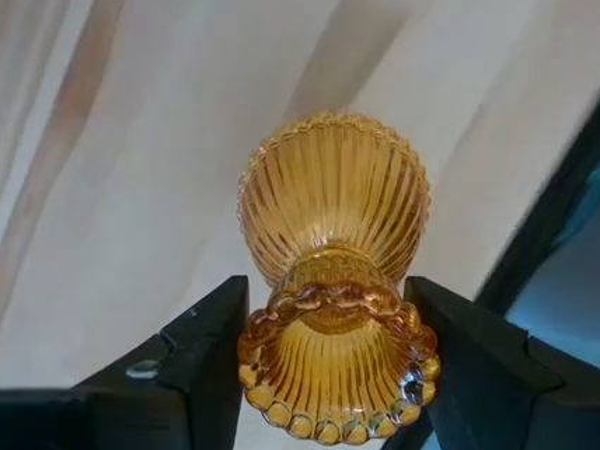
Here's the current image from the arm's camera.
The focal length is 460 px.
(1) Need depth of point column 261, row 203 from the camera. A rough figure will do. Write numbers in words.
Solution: Fourteen centimetres.
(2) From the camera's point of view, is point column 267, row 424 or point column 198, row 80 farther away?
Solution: Point column 267, row 424.
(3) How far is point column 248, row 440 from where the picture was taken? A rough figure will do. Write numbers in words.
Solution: Twenty-five centimetres.
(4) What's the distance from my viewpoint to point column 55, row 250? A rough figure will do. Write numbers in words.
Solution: Twenty-one centimetres.
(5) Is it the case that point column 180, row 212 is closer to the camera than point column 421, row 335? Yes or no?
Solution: No.
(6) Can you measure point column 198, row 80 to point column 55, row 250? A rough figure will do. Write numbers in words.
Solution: Eleven centimetres.
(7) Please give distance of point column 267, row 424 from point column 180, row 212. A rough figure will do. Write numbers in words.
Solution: Thirteen centimetres.
